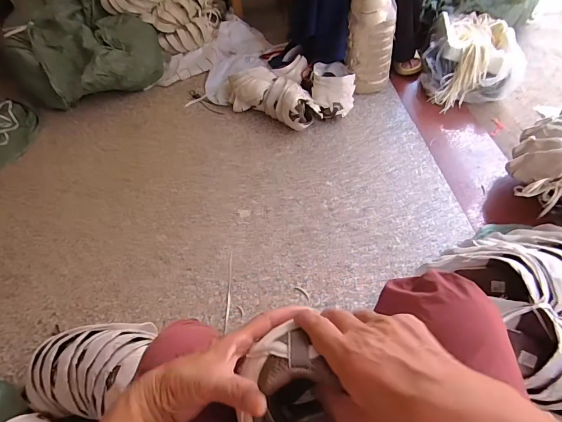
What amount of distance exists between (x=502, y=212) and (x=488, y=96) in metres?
0.486

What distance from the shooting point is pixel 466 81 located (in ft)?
4.107

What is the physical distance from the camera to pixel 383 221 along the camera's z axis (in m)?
0.988

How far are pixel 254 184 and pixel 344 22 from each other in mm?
642

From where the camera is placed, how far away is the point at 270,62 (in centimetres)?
151.2

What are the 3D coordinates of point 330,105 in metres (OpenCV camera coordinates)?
(0.176, -0.372, 1.225)

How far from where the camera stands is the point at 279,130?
1251 millimetres

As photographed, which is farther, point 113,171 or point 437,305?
point 113,171

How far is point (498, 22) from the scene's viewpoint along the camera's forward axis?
1399mm

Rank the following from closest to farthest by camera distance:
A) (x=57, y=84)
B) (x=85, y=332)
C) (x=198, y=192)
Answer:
(x=85, y=332) → (x=198, y=192) → (x=57, y=84)

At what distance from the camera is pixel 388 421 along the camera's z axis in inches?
8.48

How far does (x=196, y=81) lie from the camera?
1496 mm

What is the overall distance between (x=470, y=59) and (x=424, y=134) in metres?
0.318

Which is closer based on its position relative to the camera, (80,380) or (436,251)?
(80,380)

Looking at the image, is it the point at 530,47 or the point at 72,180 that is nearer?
the point at 72,180

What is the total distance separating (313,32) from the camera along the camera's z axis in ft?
4.140

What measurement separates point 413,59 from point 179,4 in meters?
1.044

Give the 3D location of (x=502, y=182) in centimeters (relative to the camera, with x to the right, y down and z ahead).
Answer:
(66.5, -8.5, 103.7)

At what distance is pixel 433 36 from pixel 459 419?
1565 mm

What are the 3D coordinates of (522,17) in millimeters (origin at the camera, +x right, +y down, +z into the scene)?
(1023, -818, 1465)

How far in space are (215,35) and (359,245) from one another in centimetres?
128.1

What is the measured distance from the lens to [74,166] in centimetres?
122.4

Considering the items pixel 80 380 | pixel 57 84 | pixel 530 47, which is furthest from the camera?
pixel 530 47
